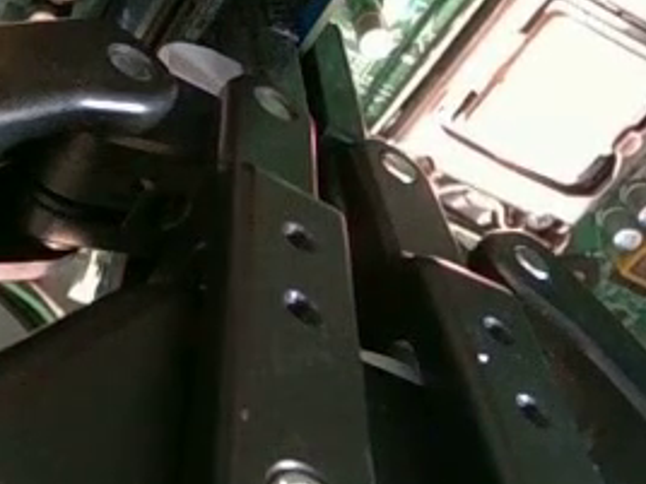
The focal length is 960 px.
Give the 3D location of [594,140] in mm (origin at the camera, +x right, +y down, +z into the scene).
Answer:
(53, -20, 195)

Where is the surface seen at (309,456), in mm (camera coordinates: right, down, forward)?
(-1, 16, 75)

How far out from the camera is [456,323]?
0.100 meters

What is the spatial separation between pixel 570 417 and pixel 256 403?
35mm

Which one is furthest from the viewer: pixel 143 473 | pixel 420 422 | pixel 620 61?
pixel 620 61

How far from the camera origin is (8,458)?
0.223ft

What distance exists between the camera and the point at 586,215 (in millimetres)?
212

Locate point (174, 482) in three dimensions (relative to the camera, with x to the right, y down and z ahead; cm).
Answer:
(-1.1, 1.8, 7.4)

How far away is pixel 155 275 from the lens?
0.103 metres

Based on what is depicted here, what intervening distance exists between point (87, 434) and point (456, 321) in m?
0.042

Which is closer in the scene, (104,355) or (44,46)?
(104,355)

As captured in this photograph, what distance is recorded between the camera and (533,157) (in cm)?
19.7

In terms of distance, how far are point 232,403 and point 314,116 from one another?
76 mm

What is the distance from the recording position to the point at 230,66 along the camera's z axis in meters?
0.135

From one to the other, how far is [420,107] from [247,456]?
0.126 metres

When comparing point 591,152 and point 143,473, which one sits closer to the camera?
point 143,473

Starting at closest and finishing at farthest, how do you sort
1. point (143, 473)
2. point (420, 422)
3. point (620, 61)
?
point (143, 473) < point (420, 422) < point (620, 61)

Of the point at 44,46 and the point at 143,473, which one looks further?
the point at 44,46

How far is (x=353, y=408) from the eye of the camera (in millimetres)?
82

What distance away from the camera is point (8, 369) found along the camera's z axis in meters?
0.075

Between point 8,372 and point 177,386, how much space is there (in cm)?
1.5

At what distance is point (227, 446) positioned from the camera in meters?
0.071

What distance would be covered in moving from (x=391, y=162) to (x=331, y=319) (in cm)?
4.8
